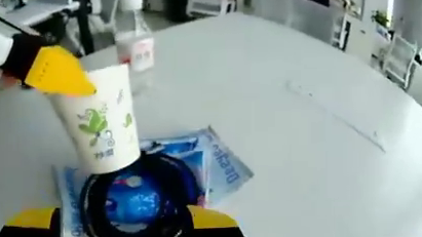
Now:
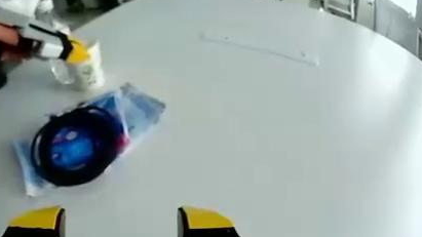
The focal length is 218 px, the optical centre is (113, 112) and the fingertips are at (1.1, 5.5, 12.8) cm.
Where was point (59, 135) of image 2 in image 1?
[117, 178]
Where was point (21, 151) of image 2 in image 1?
[64, 182]
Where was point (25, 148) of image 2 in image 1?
[70, 180]
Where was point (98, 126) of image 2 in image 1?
[170, 181]
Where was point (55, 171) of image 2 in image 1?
[106, 228]
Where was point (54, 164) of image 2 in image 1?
[106, 216]
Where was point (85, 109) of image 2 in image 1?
[158, 155]
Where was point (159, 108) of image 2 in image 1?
[245, 175]
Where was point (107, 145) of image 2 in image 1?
[178, 207]
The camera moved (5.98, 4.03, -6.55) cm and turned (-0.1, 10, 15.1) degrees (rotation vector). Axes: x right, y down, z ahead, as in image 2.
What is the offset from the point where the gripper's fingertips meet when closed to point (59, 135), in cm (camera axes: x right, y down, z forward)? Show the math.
In image 1: (117, 178)
Lens distortion: small
Corrected for the turn = (117, 178) rotated by (0.1, -10, -15.1) degrees = (96, 180)
Shift in y = 180 - 135 = 45 px
Pixels from centre = 180 - 112 = 68 px
Depth = (focal length * move down - pixels from centre * move ahead) / shift = (218 * 4.03 - 68 * (-6.55)) / 45 = (878.54 - (-445.4)) / 45 = 1323.94 / 45 = 29.4 cm
Right of the camera: about -7.5 cm
Down from the camera: about 3.3 cm
From the fingertips = (right, down, depth) - fingertips = (-7.5, 3.3, 29.4) - (1.1, 5.5, 12.8) = (-8.6, -2.2, 16.6) cm
Would closing now pinch that exact spot? no
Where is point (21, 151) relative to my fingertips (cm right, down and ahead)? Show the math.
In image 1: (64, 182)
Lens distortion: small
Corrected for the turn = (64, 182) rotated by (0.1, -10, -15.1) degrees = (44, 201)
Shift in y = 201 - 151 = 50 px
Pixels from centre = 201 - 112 = 89 px
Depth = (focal length * move down - pixels from centre * move ahead) / shift = (218 * 4.03 - 89 * (-6.55)) / 50 = (878.54 - (-582.95)) / 50 = 1461.49 / 50 = 29.2 cm
Right of the camera: about -13.4 cm
Down from the camera: about 5.7 cm
From the fingertips = (right, down, depth) - fingertips = (-13.4, 5.7, 29.2) - (1.1, 5.5, 12.8) = (-14.5, 0.2, 16.4) cm
Would closing now pinch that exact spot? no
